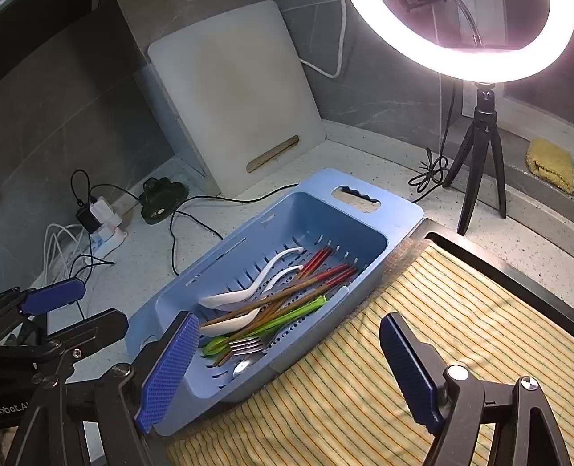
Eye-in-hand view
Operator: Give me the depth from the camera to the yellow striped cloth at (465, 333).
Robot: 0.234 metres
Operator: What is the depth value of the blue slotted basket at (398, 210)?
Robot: 0.311 metres
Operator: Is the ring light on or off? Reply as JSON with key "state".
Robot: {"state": "on"}
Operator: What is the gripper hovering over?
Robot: It is over a counter partly covered by a striped yellow cloth.
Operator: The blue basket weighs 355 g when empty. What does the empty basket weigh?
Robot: 355 g
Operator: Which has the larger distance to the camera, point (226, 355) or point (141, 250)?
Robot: point (141, 250)
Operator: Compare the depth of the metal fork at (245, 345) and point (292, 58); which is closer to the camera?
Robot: the metal fork at (245, 345)
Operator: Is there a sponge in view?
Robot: Yes, there is a yellow sponge at the right edge.
